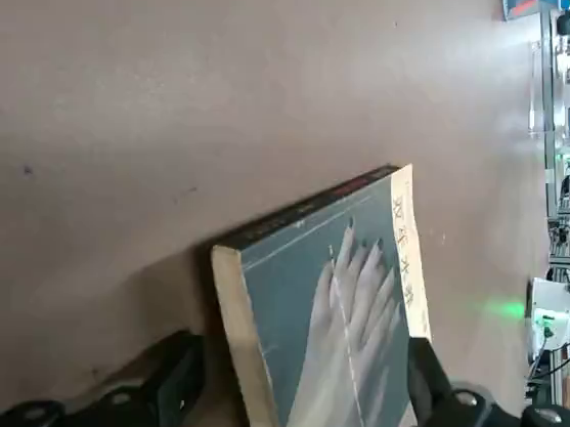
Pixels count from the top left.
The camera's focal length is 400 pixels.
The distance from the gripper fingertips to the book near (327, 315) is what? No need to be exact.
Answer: 3 centimetres.
